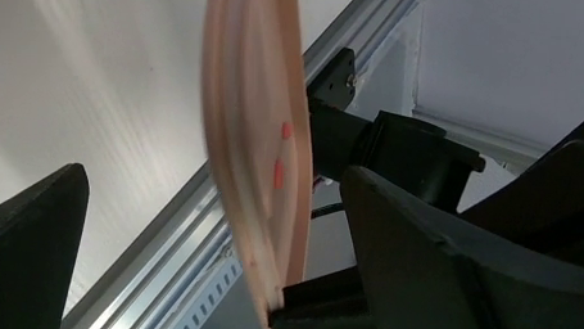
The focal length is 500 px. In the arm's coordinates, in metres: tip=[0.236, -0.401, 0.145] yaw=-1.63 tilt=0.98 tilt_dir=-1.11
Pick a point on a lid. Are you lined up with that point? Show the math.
Lid: pixel (275, 125)
Spot straight below the gripper: (217, 176)
Error right in the image ≈ 0.045 m
Error up in the image ≈ -0.003 m
Image right, in the arm's axes = (cos(yaw), sin(yaw)) = (cos(-1.63), sin(-1.63)) = (-0.059, -0.998)
Image up, in the arm's axes = (-sin(yaw), cos(yaw)) = (0.998, -0.059)
Move = error right * image right + error up * image up = 0.045 * (-0.059, -0.998) + (-0.003) * (0.998, -0.059) = (-0.006, -0.045) m
Goal = tip + move = (0.236, -0.401) + (-0.006, -0.045) = (0.230, -0.446) m
Distance to move = sqrt((-0.006)^2 + (-0.045)^2) = 0.045 m
Lined up (within 0.02 m)? 0.045 >= 0.02, so no
